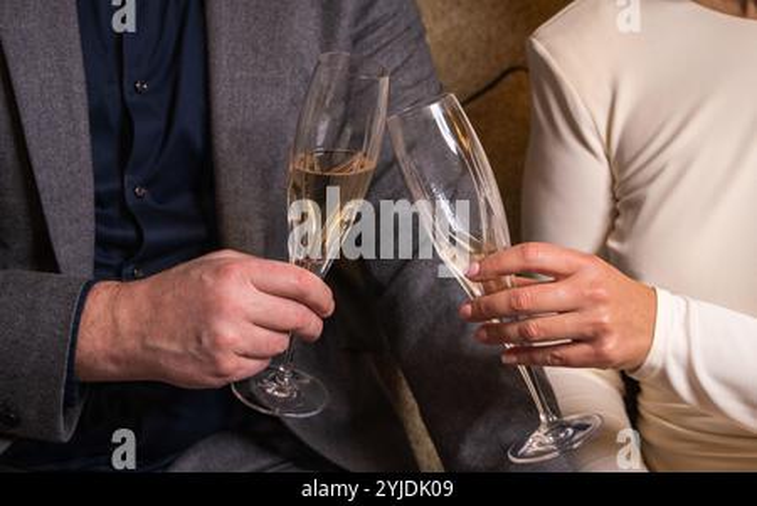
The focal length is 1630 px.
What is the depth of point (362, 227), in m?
1.259
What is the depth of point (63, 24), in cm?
117.5
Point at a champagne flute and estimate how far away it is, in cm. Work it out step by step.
Pixel: (470, 236)
Edges: (419, 108), (557, 454)
Size in the image = √((557 − 419)² + (454 − 108)²) = 373 px
Real size ≈ 22.5 cm
Depth = focal length × real size / size in the image = 1630 × 22.5 / 373 = 98.3 cm
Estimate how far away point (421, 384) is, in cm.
121.7
